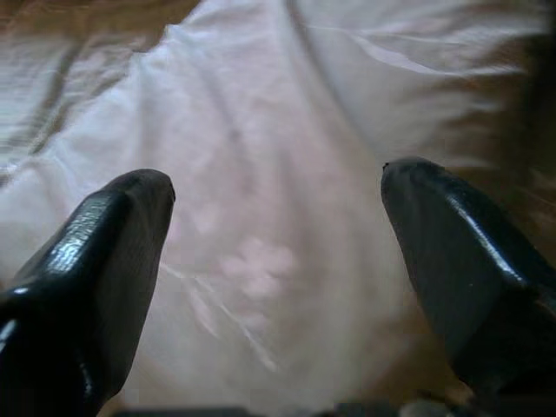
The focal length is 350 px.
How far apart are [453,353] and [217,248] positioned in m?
0.159

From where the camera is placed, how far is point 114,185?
0.077 metres

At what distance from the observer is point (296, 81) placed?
0.877 feet

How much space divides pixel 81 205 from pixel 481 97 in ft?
0.804

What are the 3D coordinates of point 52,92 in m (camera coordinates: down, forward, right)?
(-0.167, 0.514, -0.328)

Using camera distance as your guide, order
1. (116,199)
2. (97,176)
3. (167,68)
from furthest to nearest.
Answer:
(167,68) → (97,176) → (116,199)

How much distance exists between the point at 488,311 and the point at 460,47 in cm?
24.2

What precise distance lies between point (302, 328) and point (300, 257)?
1.53 inches

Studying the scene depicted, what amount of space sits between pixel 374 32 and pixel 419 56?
45mm

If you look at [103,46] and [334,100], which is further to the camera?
[103,46]

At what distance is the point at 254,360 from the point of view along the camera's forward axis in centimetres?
17.7

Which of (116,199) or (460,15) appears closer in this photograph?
(116,199)

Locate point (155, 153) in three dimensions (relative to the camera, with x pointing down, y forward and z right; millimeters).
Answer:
(-40, 269, -92)

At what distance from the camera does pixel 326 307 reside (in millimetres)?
182

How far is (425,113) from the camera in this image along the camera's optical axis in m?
0.225

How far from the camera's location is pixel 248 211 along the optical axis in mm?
222

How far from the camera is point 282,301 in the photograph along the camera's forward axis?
18.8 cm

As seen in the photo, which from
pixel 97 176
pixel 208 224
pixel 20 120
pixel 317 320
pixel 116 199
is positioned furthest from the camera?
pixel 20 120

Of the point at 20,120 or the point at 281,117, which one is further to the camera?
the point at 20,120

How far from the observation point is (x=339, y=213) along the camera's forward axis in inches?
8.12

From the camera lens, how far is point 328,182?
0.218 metres

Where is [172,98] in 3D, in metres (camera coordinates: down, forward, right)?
(-0.092, 0.299, -0.088)

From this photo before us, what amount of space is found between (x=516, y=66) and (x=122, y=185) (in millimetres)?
273
